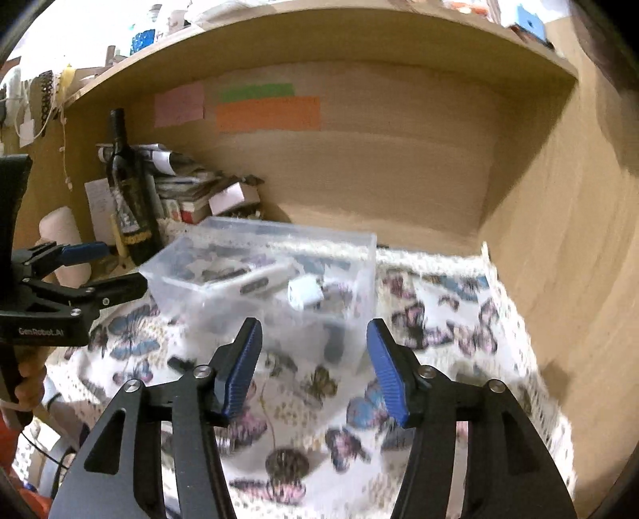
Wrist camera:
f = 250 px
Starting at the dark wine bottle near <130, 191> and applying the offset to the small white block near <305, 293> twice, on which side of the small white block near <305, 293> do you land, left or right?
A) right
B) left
A
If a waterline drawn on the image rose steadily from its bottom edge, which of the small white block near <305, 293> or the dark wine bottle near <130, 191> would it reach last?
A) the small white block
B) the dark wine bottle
B
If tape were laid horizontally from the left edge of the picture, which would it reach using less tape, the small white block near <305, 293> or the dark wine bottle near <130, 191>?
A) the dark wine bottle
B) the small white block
A
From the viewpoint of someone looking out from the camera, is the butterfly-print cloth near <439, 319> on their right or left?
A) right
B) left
A
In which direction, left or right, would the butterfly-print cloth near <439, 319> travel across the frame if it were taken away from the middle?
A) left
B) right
B
